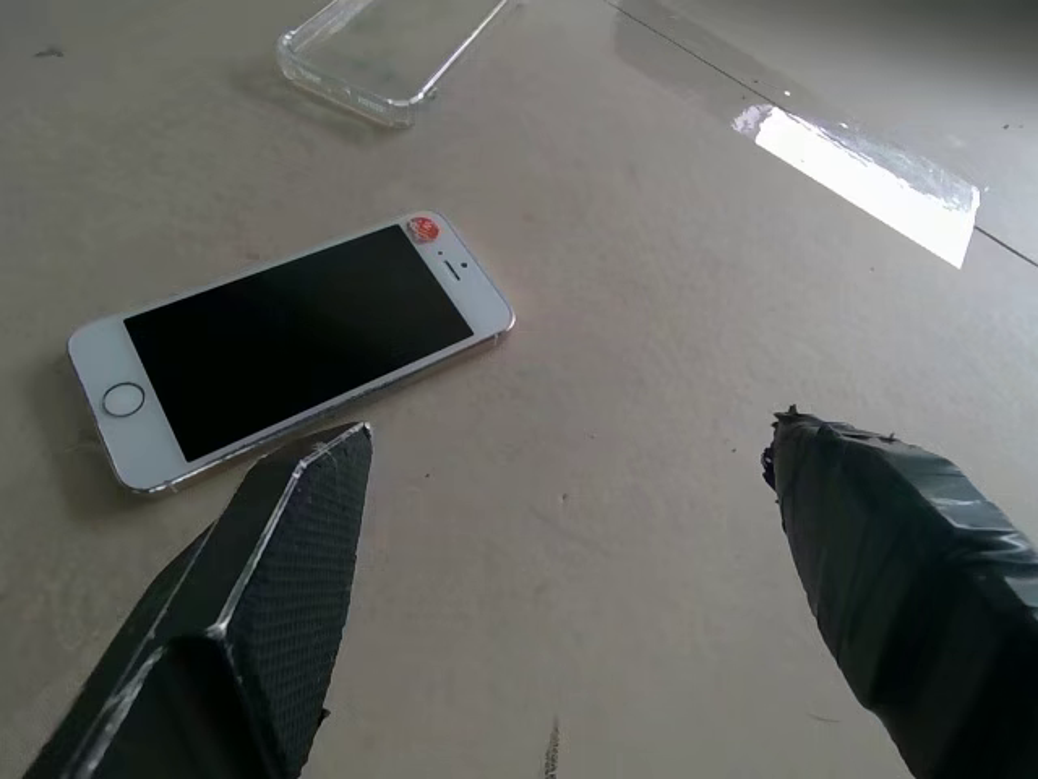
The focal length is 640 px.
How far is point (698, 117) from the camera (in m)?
0.282
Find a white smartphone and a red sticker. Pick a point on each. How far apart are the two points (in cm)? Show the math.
White smartphone: pixel (192, 377), depth ≈ 17.8 cm
Red sticker: pixel (424, 228), depth ≈ 21.8 cm
Gap in the image plane ≈ 7.9 cm
Depth gap = 21.8 − 17.8 = 4.0 cm
Distance = √(gap in the image plane² + depth gap²) = √(7.9² + 4.0²) = 8.9 cm
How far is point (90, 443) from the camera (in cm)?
16.7
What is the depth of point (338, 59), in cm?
26.8
